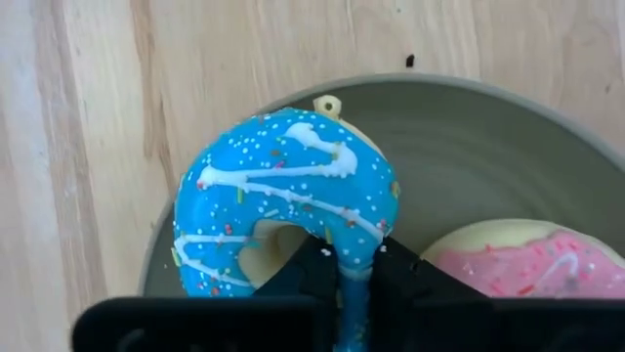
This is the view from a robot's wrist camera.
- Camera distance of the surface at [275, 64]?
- about 14cm
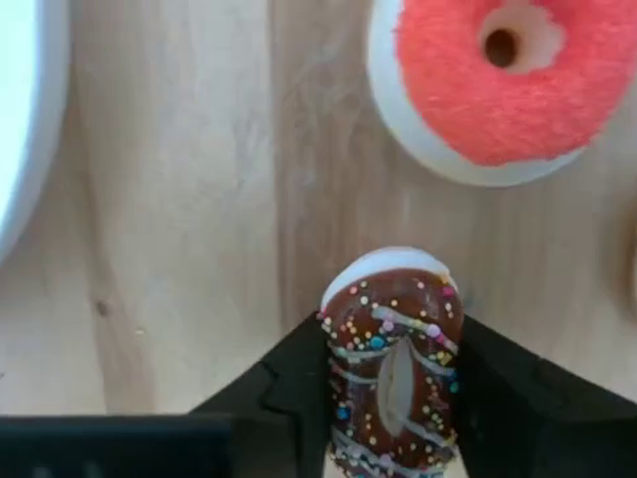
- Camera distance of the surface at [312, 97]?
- about 10cm
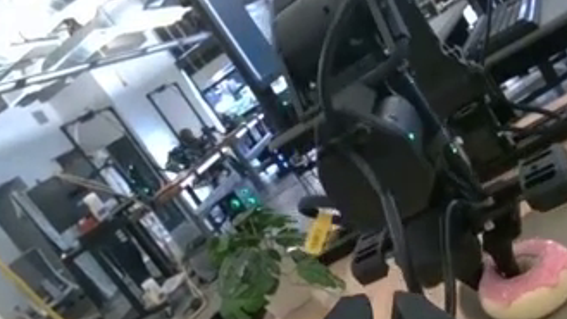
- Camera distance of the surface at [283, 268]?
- about 67cm
